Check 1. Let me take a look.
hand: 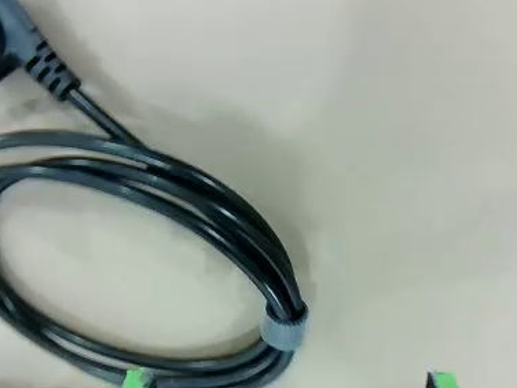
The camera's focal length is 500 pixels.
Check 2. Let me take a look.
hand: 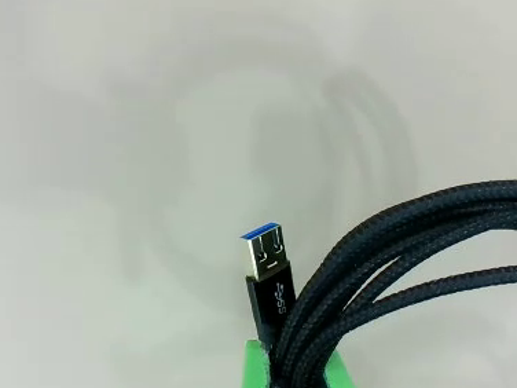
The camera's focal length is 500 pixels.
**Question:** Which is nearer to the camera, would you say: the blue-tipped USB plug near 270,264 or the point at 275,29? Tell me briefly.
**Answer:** The blue-tipped USB plug near 270,264, I think.

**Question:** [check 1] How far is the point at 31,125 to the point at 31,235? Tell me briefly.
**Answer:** It comes to 1.9 in.

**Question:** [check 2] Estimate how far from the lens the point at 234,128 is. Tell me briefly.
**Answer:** 9.4 in, roughly.

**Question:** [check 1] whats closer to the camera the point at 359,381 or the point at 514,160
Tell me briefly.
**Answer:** The point at 514,160.

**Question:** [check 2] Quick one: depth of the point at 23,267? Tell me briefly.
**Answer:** Depth: 9.9 in.

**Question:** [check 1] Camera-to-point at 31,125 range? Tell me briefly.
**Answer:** Approximately 7.5 in.

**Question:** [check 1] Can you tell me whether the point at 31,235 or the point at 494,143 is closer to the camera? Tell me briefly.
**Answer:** Going with the point at 494,143.

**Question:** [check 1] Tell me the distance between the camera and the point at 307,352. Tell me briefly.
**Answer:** 8.0 in from the camera.

